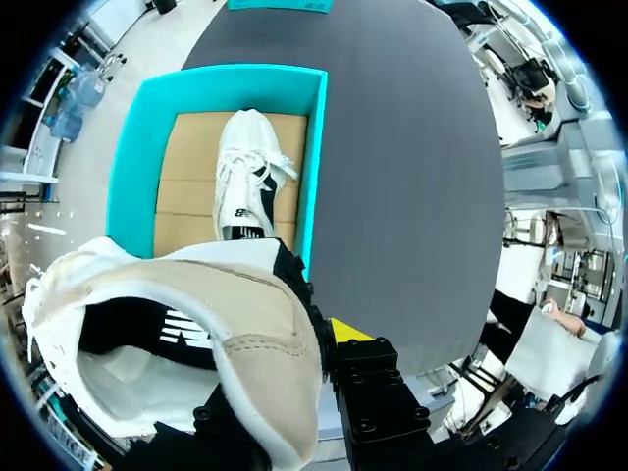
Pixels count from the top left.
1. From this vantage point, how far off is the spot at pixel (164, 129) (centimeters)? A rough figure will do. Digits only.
28
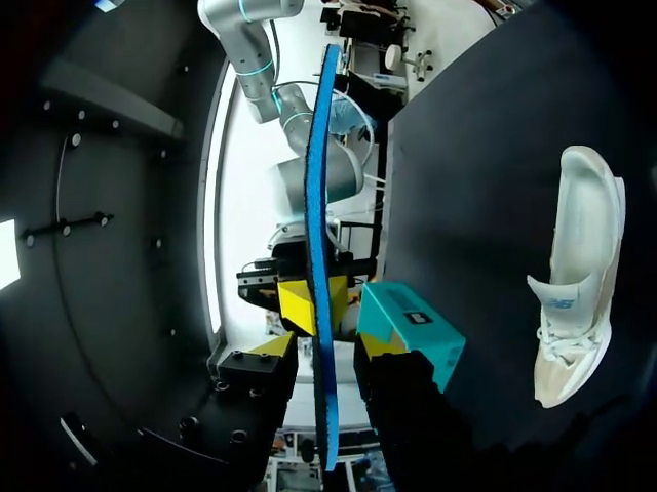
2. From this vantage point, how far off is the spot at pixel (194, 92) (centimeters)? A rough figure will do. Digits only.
224
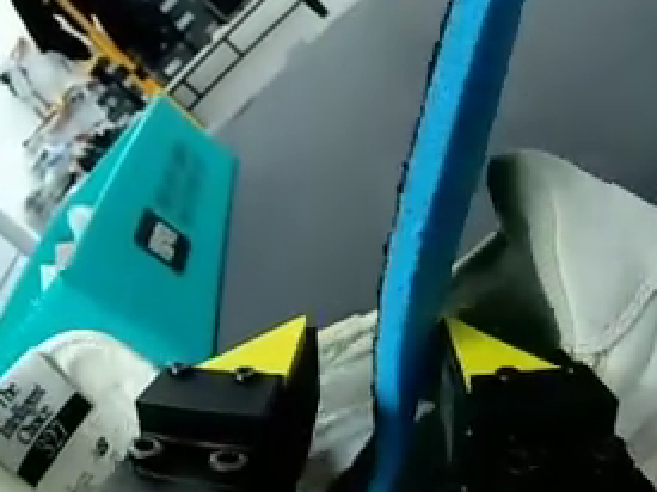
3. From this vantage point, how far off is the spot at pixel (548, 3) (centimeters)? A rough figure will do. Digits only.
34
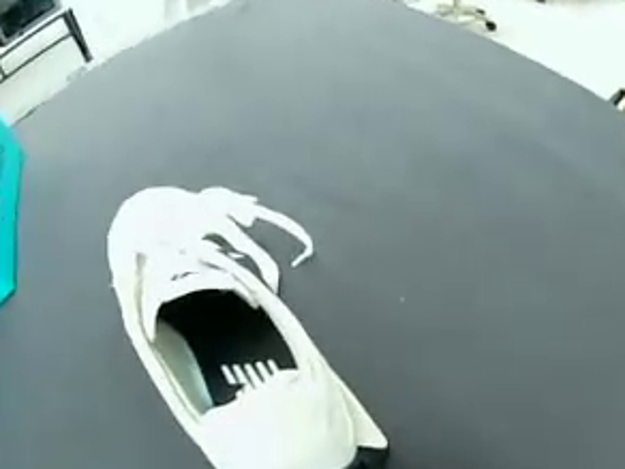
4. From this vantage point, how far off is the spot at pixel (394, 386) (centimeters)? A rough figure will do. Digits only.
26
